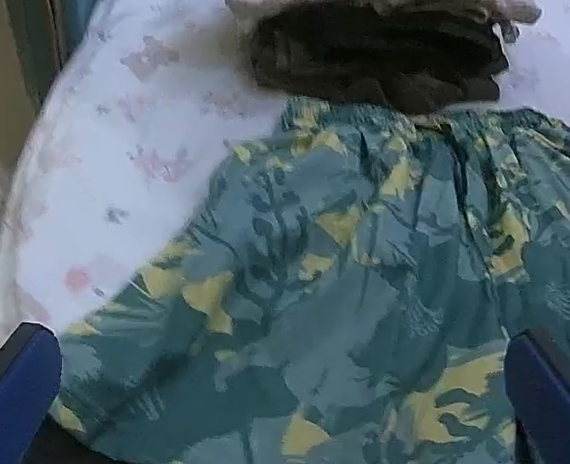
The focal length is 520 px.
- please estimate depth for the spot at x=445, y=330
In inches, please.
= 12.0
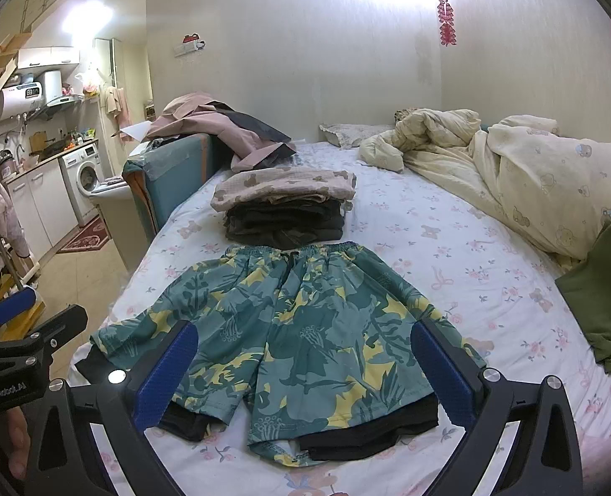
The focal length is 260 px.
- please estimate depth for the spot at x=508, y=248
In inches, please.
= 19.1
